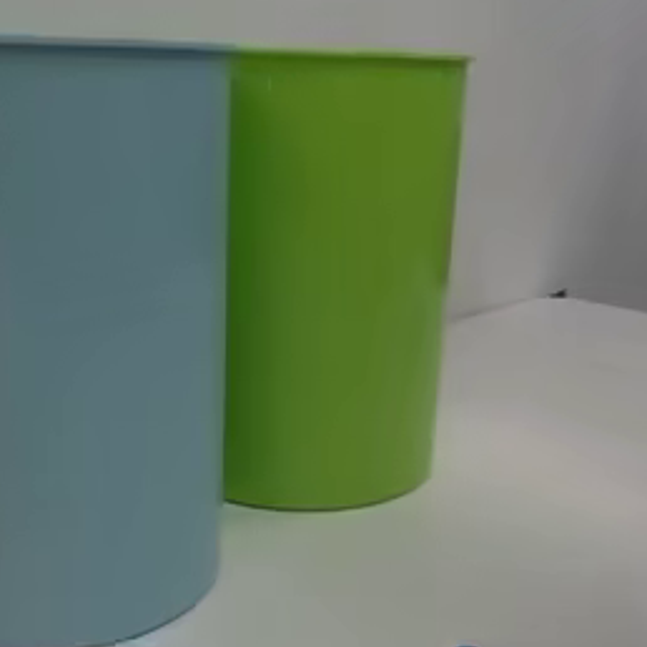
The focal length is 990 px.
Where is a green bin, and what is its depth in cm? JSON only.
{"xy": [342, 201], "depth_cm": 44.7}
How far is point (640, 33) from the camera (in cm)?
98.4
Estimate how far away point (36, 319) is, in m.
0.330
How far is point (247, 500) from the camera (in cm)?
50.4
